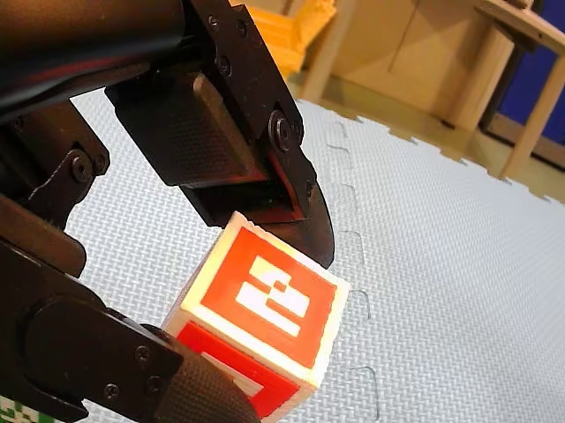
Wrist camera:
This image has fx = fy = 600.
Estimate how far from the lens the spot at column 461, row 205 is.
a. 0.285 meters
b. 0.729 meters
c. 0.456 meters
c.
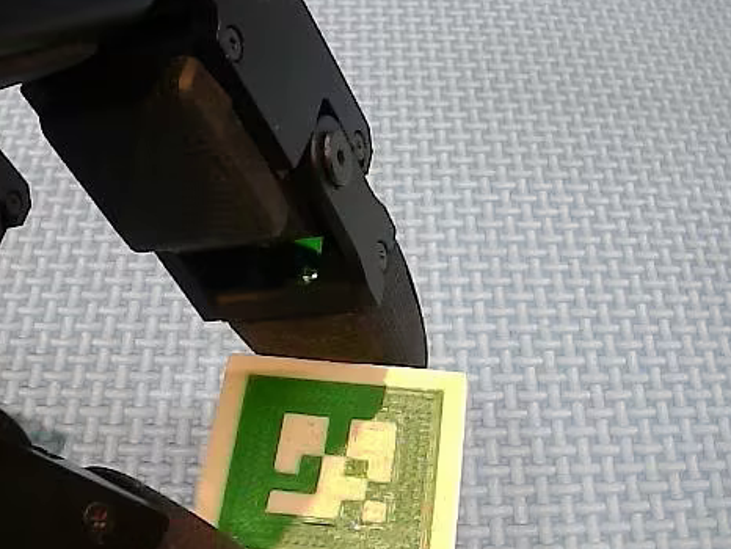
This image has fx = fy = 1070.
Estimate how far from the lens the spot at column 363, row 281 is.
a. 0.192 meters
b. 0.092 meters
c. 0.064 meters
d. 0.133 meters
d.
